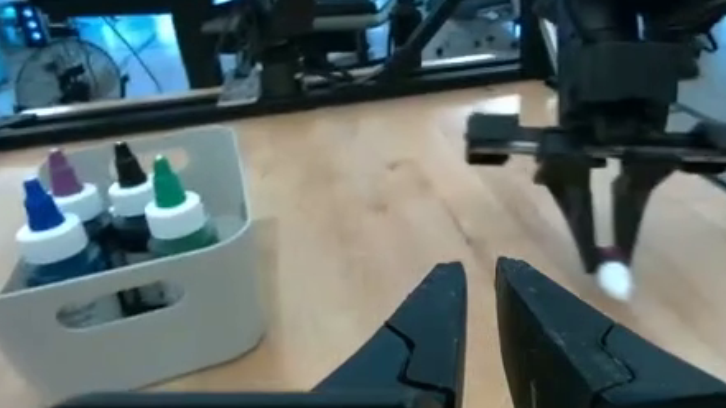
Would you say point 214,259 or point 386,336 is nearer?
point 386,336

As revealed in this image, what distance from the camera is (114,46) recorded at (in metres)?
3.42

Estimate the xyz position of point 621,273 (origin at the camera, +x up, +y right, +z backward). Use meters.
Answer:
(-0.042, 0.156, -0.307)

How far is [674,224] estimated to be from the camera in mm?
384

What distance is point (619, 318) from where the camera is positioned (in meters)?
0.31

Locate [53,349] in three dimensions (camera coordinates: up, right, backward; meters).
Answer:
(-0.070, -0.148, -0.279)

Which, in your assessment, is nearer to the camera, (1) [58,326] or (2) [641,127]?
(1) [58,326]

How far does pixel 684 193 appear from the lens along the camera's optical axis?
1.389 ft

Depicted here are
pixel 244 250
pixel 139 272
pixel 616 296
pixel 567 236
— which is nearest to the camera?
pixel 139 272

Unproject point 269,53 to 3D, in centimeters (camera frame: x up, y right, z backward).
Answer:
(19.7, -12.0, -70.5)

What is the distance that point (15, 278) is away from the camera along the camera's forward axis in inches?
10.94

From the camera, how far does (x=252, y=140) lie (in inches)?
25.41

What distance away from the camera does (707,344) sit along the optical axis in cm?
28.0

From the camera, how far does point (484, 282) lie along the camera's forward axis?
35.7 cm

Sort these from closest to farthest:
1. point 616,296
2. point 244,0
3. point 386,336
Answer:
point 386,336 → point 616,296 → point 244,0

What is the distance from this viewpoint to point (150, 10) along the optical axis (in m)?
1.06

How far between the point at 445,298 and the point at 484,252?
1.030 feet

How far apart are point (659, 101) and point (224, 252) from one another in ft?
0.81

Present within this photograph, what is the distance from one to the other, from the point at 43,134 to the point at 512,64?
630 millimetres

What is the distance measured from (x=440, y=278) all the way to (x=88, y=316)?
24.7 cm

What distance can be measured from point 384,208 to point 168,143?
0.18 metres

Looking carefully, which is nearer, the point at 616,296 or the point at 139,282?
the point at 139,282

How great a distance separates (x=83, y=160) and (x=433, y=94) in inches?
17.76
